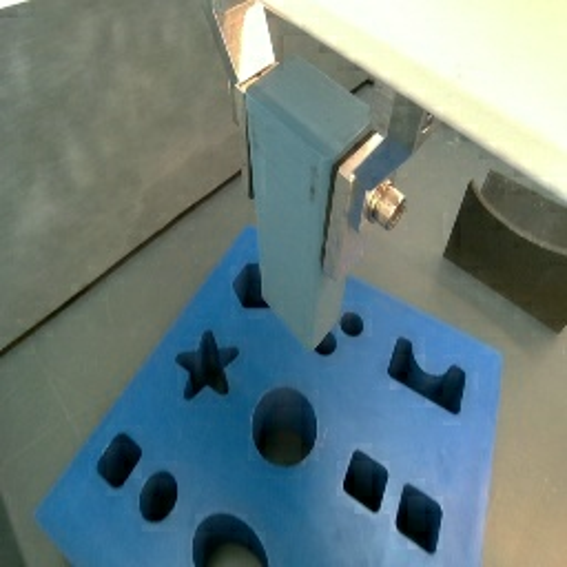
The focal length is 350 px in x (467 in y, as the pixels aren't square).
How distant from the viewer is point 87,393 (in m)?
0.296

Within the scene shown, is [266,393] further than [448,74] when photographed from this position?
Yes

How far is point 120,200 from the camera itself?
37.4 cm

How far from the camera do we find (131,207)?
0.381 metres

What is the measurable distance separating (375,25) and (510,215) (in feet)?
1.320

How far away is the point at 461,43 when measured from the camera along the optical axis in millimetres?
70

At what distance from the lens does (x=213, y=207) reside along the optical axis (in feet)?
1.410

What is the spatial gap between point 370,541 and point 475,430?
92 millimetres

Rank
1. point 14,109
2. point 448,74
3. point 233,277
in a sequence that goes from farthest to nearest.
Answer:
point 14,109
point 233,277
point 448,74

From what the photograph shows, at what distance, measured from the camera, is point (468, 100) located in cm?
7.1

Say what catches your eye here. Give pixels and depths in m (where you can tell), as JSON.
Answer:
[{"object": "board", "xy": [266, 455]}, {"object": "block", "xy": [295, 211], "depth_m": 0.143}]

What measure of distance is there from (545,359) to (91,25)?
20.28 inches

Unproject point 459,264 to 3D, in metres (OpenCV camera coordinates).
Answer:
(0.199, -0.017, 0.376)

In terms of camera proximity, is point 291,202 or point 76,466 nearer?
point 291,202

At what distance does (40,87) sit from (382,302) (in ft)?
1.171

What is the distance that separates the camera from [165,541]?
0.629 ft

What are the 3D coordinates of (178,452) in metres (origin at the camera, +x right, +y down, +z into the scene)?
(-0.062, 0.079, 0.218)

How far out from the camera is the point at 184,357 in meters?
0.260
